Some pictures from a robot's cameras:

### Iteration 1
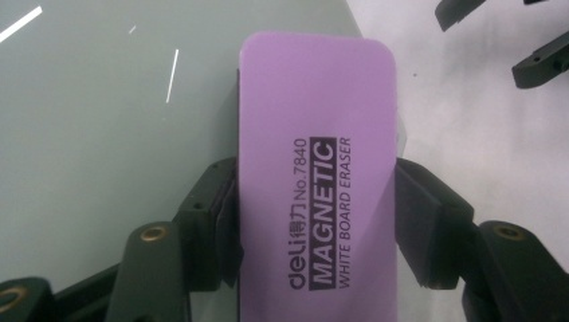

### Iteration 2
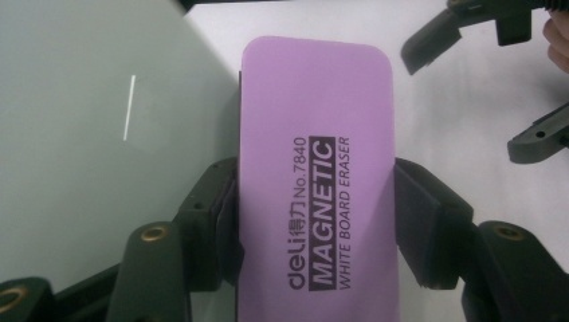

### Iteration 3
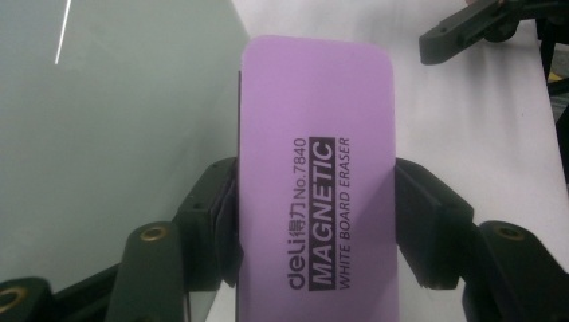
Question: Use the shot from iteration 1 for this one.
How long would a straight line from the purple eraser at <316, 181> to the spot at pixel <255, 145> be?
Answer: about 1.9 cm

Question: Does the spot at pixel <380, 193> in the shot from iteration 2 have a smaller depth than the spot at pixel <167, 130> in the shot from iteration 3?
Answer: yes

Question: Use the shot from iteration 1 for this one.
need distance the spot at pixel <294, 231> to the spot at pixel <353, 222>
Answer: about 1.7 cm

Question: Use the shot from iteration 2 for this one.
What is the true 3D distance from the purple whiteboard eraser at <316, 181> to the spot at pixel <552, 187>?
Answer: about 19.6 cm

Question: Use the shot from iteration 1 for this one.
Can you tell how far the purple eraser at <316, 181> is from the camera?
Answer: about 8.0 cm

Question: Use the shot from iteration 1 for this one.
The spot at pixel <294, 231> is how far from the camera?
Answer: about 7.8 cm

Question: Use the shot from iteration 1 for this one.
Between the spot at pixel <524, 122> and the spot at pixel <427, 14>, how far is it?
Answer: about 17.8 cm

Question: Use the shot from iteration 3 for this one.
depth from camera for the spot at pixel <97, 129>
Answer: about 9.4 cm

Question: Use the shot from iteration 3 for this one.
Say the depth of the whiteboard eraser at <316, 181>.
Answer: about 8.0 cm

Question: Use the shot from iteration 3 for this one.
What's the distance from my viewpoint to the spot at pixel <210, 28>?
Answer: about 13.5 cm

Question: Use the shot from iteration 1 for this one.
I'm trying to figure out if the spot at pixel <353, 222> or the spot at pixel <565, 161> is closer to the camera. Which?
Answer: the spot at pixel <353, 222>

